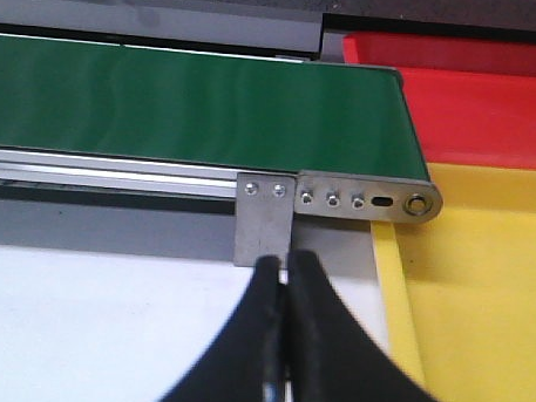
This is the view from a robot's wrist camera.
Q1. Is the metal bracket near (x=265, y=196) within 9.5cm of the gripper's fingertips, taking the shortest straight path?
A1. Nope

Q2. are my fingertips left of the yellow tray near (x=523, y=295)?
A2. Yep

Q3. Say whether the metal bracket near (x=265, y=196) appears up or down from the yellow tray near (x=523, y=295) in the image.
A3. Up

